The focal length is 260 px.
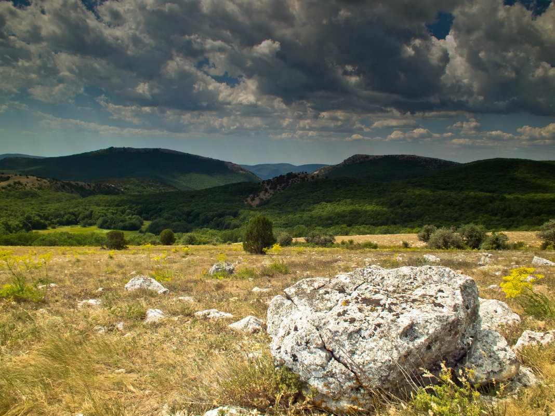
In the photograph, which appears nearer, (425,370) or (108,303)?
(425,370)

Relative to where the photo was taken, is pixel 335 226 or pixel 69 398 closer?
pixel 69 398

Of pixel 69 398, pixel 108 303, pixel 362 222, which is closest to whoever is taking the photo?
pixel 69 398

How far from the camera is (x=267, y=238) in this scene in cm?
1839

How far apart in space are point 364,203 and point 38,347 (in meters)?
73.3

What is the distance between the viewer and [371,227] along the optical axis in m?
49.9

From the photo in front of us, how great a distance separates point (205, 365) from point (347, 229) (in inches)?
1948

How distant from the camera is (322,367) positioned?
2346 mm

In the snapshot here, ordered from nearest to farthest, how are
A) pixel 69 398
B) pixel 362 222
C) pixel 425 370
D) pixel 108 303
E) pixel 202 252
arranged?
pixel 425 370, pixel 69 398, pixel 108 303, pixel 202 252, pixel 362 222

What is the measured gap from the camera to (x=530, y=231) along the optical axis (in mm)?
27891

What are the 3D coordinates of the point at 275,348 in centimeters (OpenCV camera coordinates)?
(-2, 148, 268)

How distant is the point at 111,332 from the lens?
4.25 meters

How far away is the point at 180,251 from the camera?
20078 millimetres

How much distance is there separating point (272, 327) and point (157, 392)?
4.58ft

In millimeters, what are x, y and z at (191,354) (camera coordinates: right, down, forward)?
(-1152, 1963, 3420)

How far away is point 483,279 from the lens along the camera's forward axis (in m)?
7.89

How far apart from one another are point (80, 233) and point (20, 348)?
55512 millimetres

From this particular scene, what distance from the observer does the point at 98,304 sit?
17.9ft

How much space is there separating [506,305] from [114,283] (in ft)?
29.9

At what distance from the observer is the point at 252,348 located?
3096 millimetres

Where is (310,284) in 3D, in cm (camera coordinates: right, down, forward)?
(47, 108, 360)

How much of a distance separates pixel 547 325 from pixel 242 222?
73.2m
